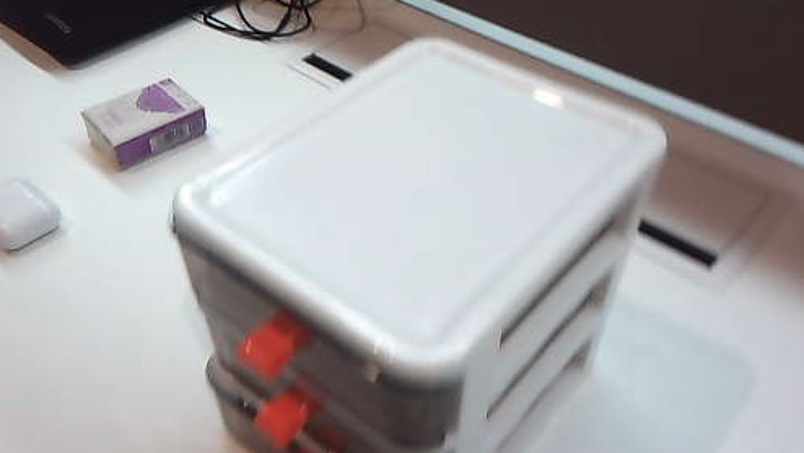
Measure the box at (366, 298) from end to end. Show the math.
Real size ~ 21.9 cm
Edge pixels: (258, 450), (530, 72)
Size in pixels = sqrt((530 - 258)**2 + (450 - 72)**2) = 466 px
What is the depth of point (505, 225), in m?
0.265
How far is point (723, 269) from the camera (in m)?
0.459
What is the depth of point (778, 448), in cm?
36.9
